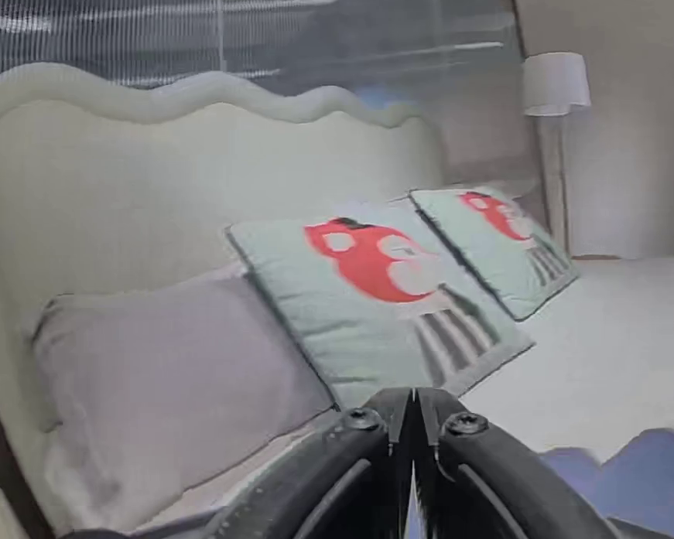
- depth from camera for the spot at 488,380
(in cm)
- 67.0 centimeters
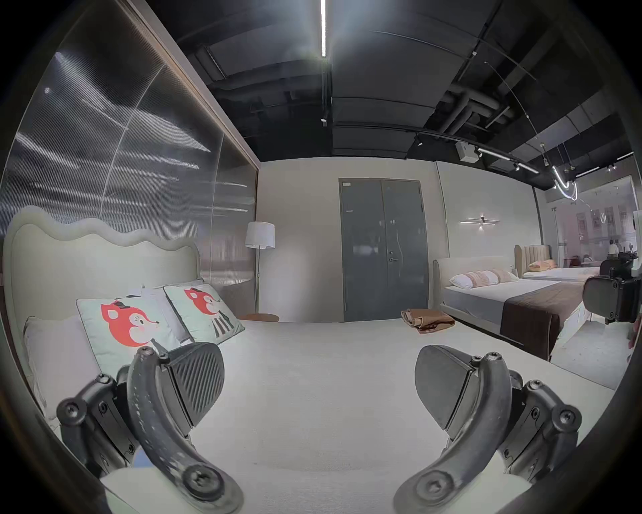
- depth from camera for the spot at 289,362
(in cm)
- 73.4 centimeters
